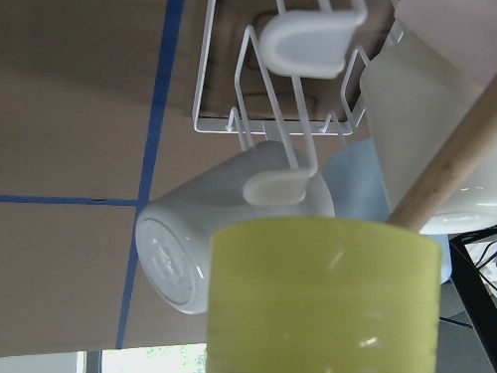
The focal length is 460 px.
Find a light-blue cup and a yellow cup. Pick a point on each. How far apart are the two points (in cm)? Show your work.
Light-blue cup: at (353, 177), depth ≈ 27.0 cm
Yellow cup: at (324, 303), depth ≈ 10.0 cm
Gap across the image ≈ 5.3 cm
Depth gap = 27.0 − 10.0 = 17.0 cm
Distance = √(gap across the image² + depth gap²) = √(5.3² + 17.0²) = 17.8 cm
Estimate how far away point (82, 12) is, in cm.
26.8
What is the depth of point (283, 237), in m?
0.10
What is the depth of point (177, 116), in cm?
34.8
